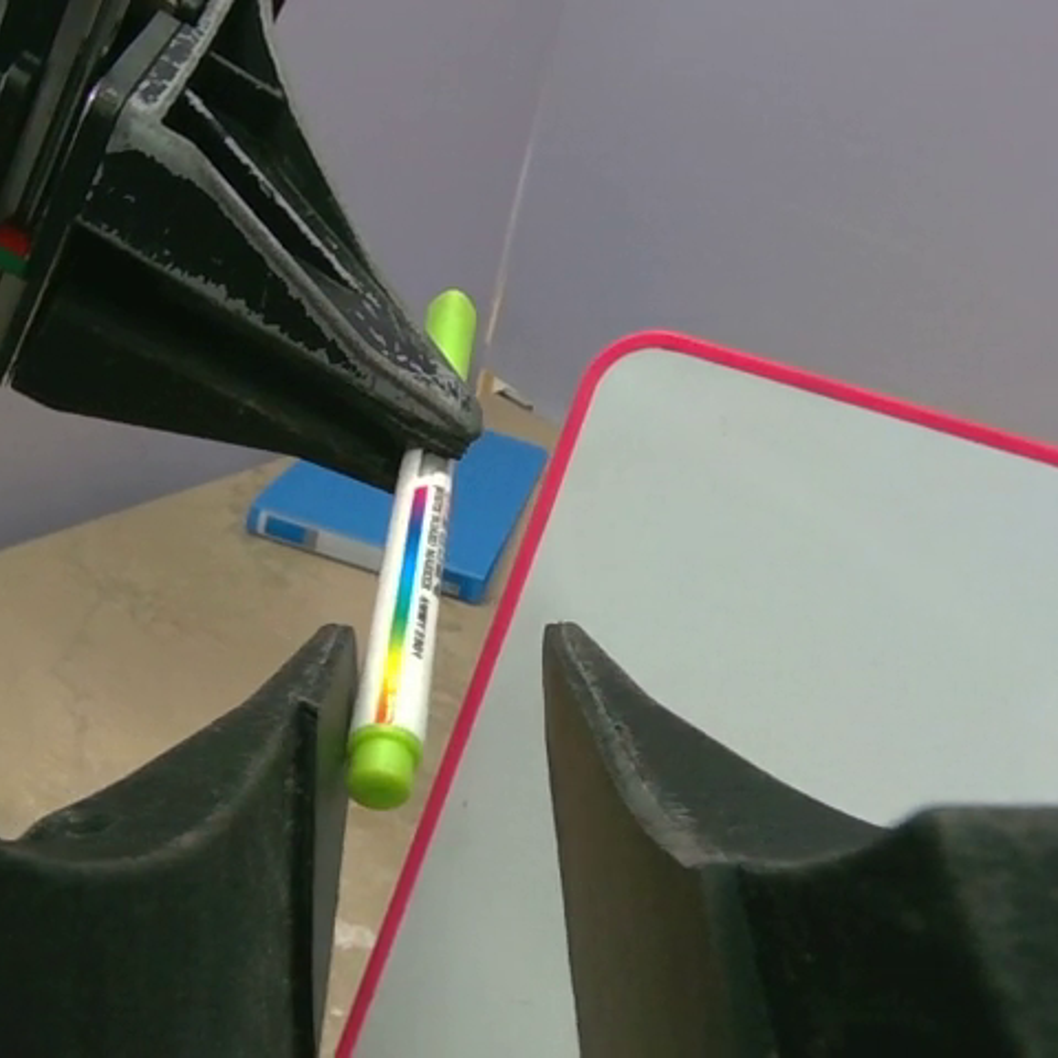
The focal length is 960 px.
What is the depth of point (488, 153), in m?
0.752
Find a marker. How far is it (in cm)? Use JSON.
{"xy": [404, 622], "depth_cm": 14.5}
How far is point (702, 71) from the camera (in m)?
0.670
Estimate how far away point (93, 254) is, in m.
0.160
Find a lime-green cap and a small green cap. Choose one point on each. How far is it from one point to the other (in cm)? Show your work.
Lime-green cap: at (450, 309), depth ~ 22.9 cm
Small green cap: at (384, 750), depth ~ 12.5 cm
Gap in the image plane ~ 8.3 cm
Depth gap = 22.9 - 12.5 = 10.4 cm
Straight-line distance = sqrt(gap in the image plane**2 + depth gap**2) = sqrt(8.3**2 + 10.4**2) = 13.3 cm
